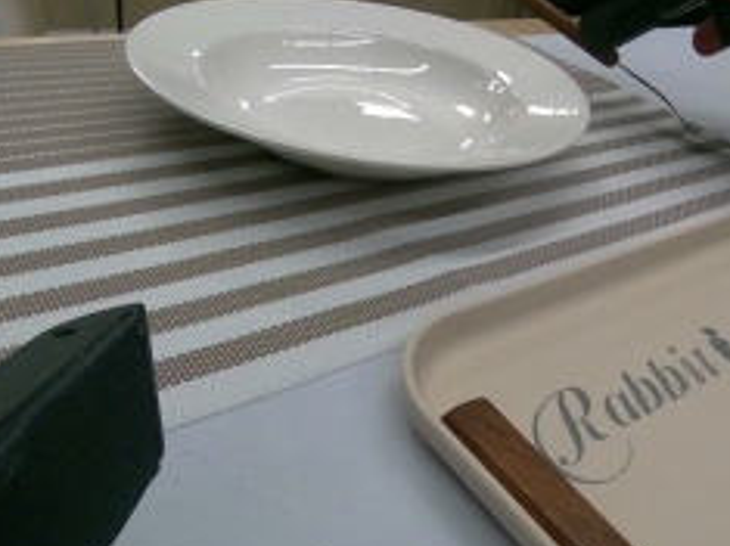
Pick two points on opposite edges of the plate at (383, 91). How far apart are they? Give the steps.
Actual span ≈ 19.8 cm
Edge pixels: (127, 60), (586, 117)
Apparent span = √((586 - 127)² + (117 - 60)²) = 463 px
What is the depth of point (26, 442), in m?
0.063
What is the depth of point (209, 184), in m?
0.275
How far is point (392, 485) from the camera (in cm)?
17.2
